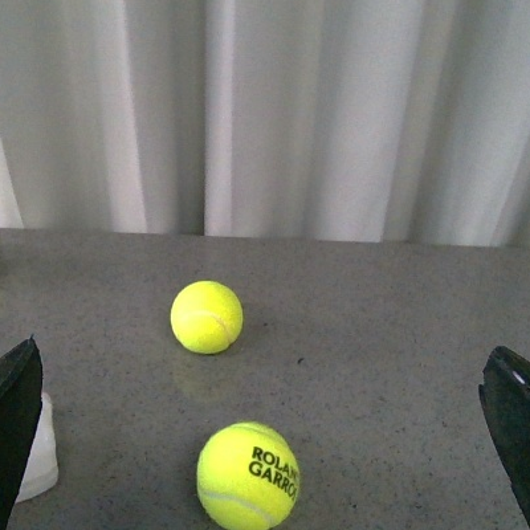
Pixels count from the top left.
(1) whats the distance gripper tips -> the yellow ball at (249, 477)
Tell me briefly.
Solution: That's about 24.6cm.
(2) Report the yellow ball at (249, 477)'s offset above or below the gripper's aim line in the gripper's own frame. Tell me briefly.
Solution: The gripper should go 21.1cm down.
